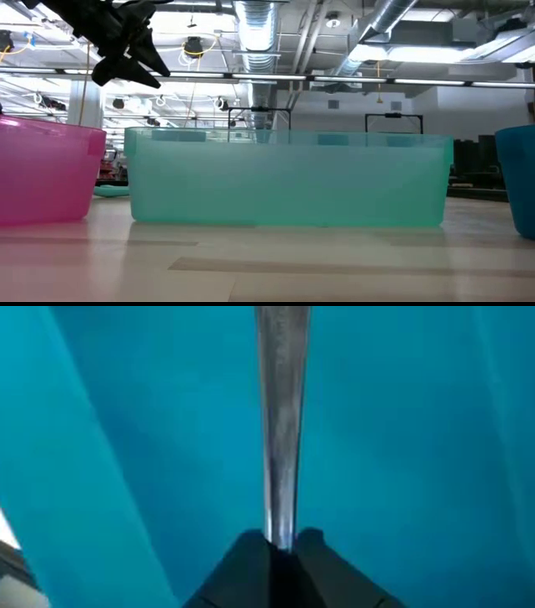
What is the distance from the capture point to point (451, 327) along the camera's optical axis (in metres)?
0.182

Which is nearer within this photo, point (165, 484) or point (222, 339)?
point (222, 339)

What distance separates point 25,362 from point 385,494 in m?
0.158

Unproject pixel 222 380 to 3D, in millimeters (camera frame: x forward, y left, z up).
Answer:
(211, 19, 32)

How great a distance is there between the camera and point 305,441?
210mm

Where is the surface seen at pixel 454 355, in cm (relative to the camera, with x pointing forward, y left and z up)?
(18.5, -6.6, 3.6)

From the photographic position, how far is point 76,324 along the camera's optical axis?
0.218 meters

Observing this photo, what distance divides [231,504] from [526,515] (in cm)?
11.8

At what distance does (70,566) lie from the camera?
20.3 centimetres

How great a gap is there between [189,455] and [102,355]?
5.9cm

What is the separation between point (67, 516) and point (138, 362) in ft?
0.236

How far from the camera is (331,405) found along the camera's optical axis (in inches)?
7.95

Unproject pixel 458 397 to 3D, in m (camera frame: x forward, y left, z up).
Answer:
(0.190, -0.069, 0.022)

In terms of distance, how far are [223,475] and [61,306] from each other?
103 mm

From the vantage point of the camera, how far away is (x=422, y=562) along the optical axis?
215 millimetres

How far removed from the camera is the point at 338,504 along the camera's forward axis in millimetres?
214

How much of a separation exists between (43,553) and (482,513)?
173mm

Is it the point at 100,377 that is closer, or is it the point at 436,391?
the point at 436,391

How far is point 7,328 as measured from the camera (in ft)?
0.651

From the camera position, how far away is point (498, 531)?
0.665 ft

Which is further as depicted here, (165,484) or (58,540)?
(165,484)
